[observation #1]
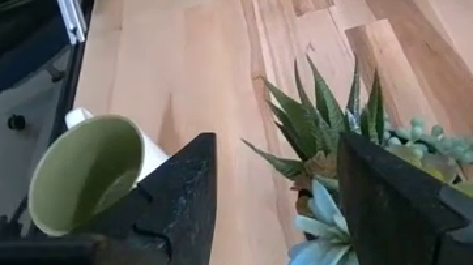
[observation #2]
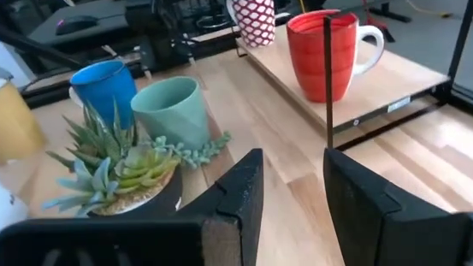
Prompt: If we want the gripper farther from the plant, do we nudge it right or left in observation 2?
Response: Right

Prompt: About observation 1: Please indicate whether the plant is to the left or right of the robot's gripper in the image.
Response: Right

